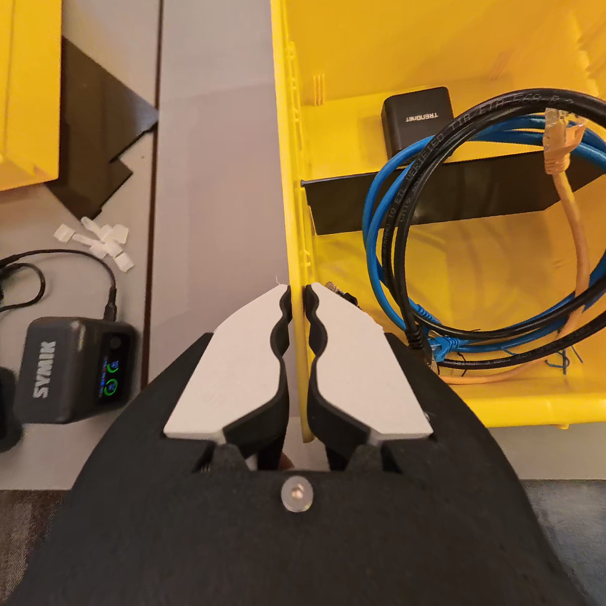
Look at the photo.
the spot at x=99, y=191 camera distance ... 0.27 meters
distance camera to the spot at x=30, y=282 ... 0.26 meters
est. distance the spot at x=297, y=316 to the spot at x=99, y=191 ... 0.28 meters
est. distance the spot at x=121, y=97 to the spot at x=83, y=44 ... 0.09 meters
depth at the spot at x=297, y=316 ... 0.13 meters
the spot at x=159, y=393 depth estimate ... 0.07 meters
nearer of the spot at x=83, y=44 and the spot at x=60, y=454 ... the spot at x=60, y=454
